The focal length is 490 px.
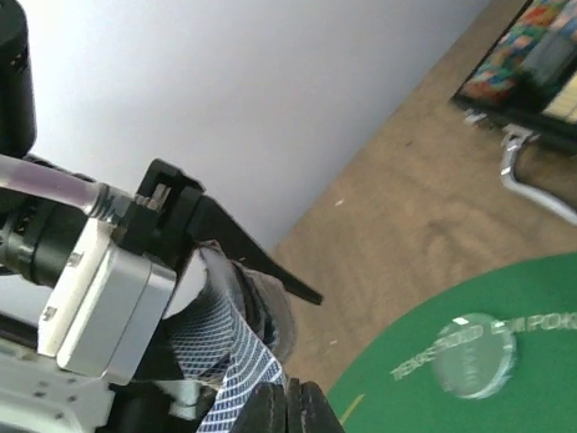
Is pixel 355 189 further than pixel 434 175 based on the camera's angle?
Yes

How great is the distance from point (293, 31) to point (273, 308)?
1.660ft

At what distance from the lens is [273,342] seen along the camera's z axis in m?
0.183

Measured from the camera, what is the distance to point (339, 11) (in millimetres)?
611

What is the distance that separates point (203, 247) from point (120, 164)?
1.674 ft

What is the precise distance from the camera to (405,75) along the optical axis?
2.183 ft

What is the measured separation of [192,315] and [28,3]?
0.515m

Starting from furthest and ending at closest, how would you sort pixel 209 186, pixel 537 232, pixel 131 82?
pixel 209 186 > pixel 131 82 > pixel 537 232

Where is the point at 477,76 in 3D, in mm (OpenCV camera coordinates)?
(166, -122, 434)

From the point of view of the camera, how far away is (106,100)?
24.78 inches

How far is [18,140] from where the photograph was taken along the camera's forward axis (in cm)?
20.3

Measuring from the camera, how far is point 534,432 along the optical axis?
0.286m

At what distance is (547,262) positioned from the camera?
0.337m

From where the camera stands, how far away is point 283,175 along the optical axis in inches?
28.48

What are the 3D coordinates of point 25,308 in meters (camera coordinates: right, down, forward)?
(-0.424, 0.149, 0.765)

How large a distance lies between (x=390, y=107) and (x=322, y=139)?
0.104 m

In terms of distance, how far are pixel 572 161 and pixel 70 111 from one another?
57.0 cm

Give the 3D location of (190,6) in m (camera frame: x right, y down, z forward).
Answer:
(-0.118, -0.249, 0.585)

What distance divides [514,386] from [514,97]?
236 millimetres

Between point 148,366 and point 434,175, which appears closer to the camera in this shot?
point 148,366

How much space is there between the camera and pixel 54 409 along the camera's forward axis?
17.26 inches

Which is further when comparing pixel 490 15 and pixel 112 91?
pixel 112 91

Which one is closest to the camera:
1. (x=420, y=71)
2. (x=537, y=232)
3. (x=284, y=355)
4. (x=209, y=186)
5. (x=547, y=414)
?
(x=284, y=355)
